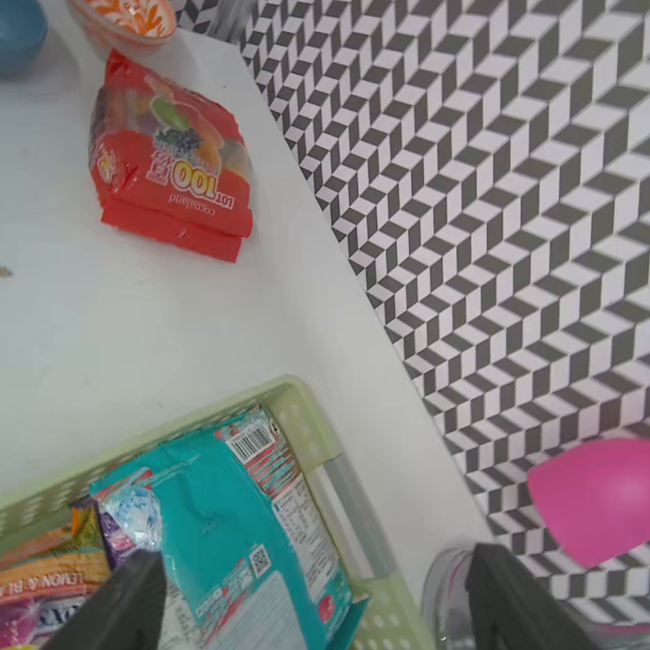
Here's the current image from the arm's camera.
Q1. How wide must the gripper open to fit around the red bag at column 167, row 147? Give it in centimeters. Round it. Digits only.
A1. 14

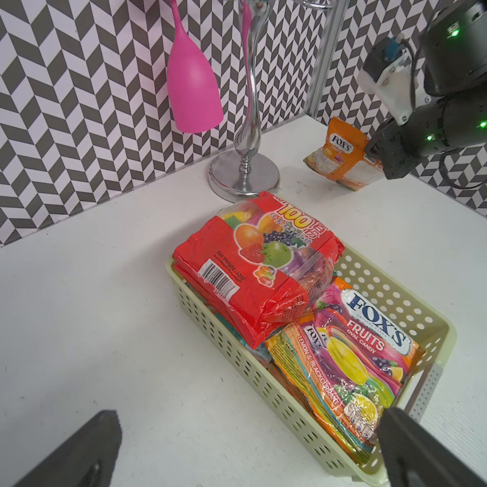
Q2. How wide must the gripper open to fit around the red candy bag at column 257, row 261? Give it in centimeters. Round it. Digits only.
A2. 16

